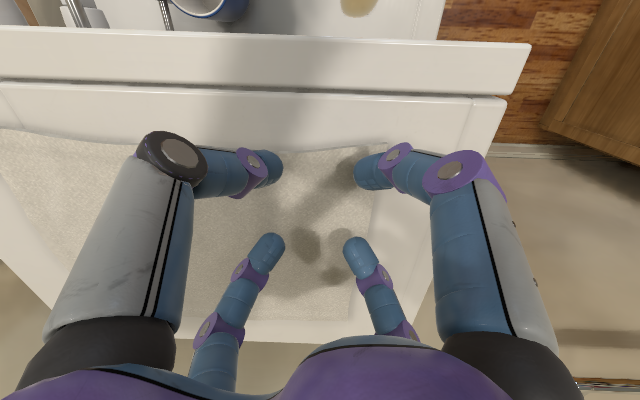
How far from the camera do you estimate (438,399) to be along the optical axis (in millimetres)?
25

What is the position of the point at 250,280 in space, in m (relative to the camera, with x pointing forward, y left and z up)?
(0.165, 0.048, -0.056)

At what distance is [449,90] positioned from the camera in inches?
6.13

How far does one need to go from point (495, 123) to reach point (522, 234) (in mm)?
735

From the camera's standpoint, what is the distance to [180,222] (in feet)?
0.223

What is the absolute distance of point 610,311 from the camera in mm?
502

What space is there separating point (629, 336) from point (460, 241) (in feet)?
2.380

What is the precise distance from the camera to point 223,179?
0.101 meters

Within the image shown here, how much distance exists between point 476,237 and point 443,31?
1.332 meters

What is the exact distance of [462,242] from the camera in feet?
0.210

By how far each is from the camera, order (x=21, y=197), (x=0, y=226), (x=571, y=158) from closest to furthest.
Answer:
1. (x=21, y=197)
2. (x=0, y=226)
3. (x=571, y=158)

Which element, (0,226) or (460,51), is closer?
(460,51)

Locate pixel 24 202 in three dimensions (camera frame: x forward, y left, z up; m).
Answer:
(0.203, 0.251, -0.002)

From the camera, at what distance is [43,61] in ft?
0.497

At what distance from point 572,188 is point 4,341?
1.669m

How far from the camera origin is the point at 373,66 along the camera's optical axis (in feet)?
0.489

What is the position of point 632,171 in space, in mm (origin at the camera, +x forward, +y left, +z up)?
(1106, -1444, 132)

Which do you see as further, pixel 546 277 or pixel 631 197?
pixel 631 197

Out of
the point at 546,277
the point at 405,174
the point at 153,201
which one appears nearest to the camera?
the point at 153,201

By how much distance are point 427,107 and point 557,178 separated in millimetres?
1277

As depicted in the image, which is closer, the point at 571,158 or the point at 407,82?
the point at 407,82

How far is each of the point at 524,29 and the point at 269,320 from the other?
1.494m

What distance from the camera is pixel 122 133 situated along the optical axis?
174 millimetres
